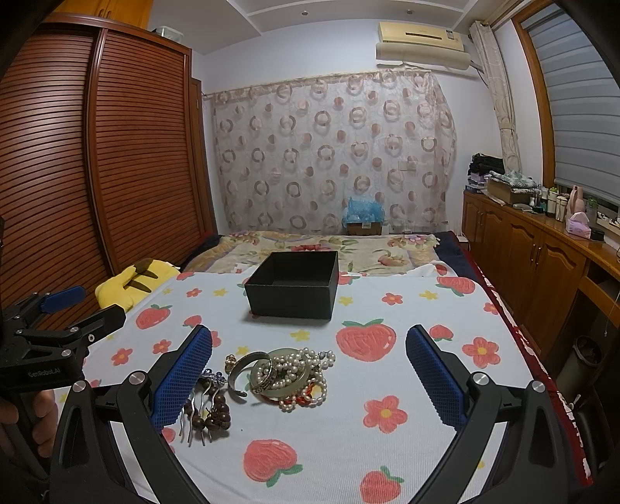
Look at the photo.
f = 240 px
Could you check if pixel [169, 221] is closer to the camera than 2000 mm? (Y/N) Y
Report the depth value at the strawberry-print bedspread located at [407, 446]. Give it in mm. I'd estimate 154 mm.
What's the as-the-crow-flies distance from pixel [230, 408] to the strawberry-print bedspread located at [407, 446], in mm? Straight line: 184 mm.
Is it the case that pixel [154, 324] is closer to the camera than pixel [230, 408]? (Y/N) N
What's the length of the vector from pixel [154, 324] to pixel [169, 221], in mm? It comes to 949 mm.
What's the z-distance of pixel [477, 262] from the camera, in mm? The depth is 1691 mm.
